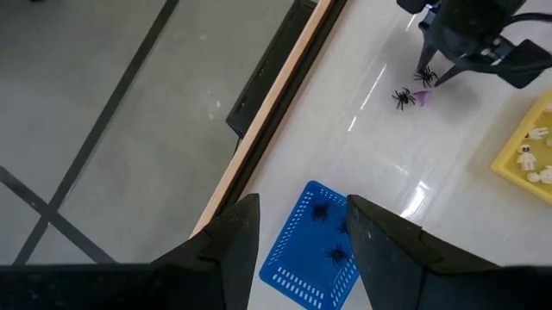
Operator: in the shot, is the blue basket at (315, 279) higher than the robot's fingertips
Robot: No.
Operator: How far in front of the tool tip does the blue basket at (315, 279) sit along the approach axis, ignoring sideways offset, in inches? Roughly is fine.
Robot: 9 inches.
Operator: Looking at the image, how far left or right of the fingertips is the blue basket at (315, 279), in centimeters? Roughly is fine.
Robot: For the blue basket at (315, 279): 4 centimeters right.
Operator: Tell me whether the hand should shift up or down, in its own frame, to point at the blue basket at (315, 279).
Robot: Move down.
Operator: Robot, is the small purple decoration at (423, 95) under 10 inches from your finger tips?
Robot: No.
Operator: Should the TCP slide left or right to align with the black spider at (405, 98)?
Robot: The black spider at (405, 98)? right.
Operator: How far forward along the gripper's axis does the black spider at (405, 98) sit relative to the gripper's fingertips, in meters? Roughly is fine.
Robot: It's 0.33 meters.
